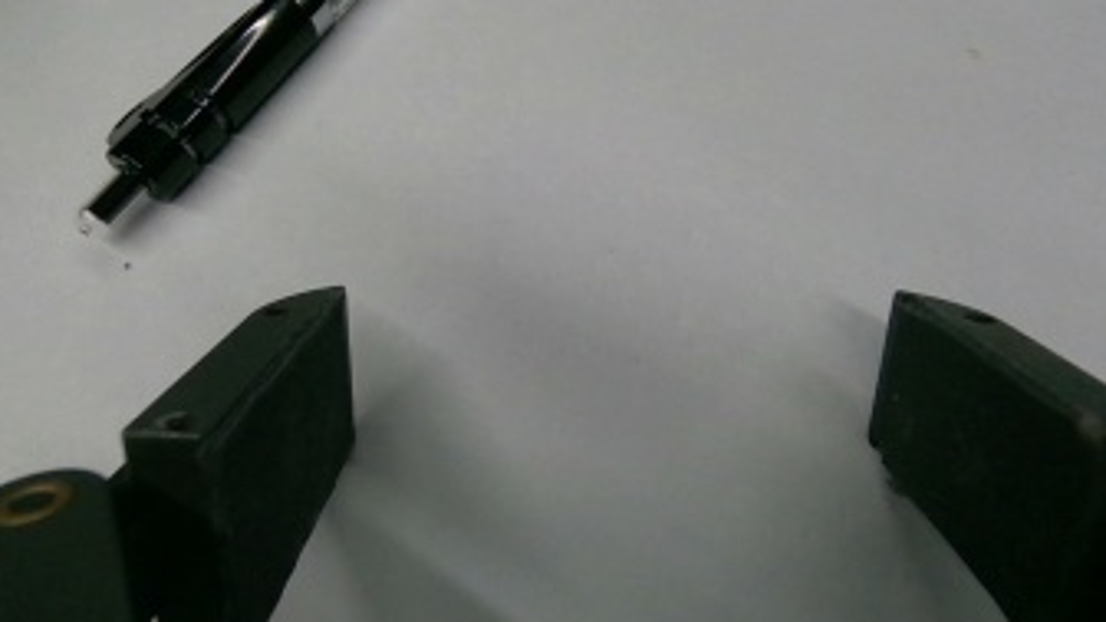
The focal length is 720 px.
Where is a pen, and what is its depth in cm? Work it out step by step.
Position in the image: (182, 123)
Opposite edges: (237, 20), (288, 71)
Size in pixels = √((288 − 237)² + (71 − 20)²) = 72 px
Physical size ≈ 1.3 cm
Distance from the camera = focal length × physical size / size in pixels = 720 × 1.3 / 72 = 13.0 cm
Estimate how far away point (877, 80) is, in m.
0.136
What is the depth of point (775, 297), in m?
0.114
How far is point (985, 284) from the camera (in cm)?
11.5
